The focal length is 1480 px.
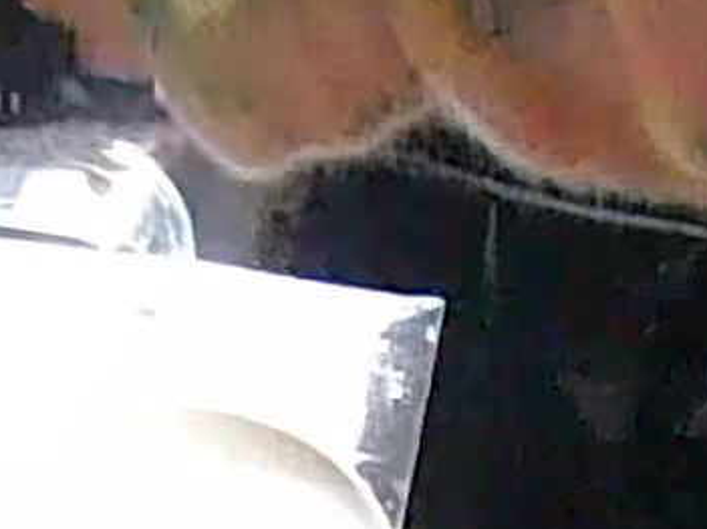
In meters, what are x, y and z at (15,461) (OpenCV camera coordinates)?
(-0.172, 0.101, 0.768)

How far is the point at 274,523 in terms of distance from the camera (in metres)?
0.723

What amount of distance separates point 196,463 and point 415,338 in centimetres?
14.7

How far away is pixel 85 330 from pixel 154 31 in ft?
1.558

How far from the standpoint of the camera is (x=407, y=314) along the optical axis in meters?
0.824

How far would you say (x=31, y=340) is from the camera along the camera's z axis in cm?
82.3

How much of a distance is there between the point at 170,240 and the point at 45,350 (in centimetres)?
9.9

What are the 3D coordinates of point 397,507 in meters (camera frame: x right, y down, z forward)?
(0.022, 0.122, 0.738)

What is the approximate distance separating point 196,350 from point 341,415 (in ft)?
0.296

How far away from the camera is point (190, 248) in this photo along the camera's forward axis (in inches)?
34.10

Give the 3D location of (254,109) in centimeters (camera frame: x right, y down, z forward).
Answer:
(-2.5, -4.0, 39.1)

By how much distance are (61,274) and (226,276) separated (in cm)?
9.1

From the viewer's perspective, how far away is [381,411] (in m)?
0.778

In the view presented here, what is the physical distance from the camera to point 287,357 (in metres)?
0.810

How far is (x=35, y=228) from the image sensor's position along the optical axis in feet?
2.860

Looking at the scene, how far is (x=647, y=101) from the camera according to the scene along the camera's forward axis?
13.85 inches

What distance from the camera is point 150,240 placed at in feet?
2.833
